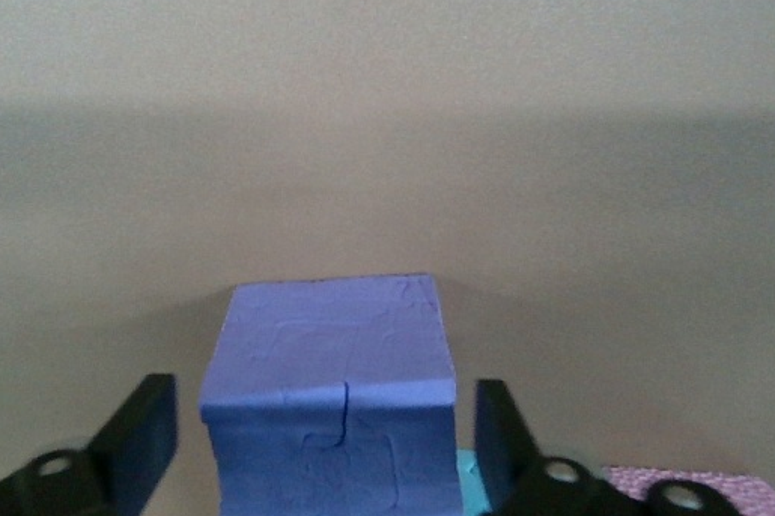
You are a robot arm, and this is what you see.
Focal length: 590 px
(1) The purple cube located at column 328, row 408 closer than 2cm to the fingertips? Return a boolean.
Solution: false
